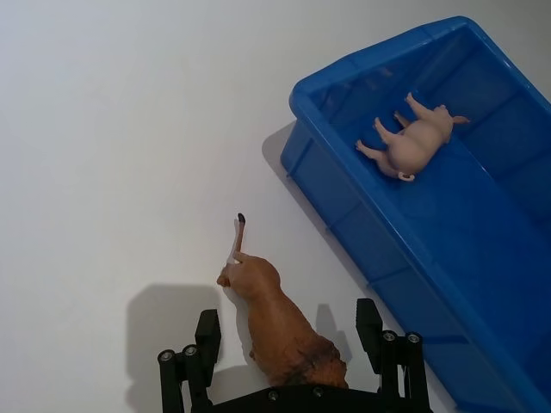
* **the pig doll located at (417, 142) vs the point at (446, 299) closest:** The point at (446, 299).
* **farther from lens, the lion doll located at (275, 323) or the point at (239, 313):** The point at (239, 313).
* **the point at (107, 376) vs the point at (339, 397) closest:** The point at (339, 397).
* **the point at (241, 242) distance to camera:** 219 mm.
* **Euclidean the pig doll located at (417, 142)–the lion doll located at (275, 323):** 166 mm.
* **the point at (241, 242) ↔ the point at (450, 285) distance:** 122 mm.
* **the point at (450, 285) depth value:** 159 mm.
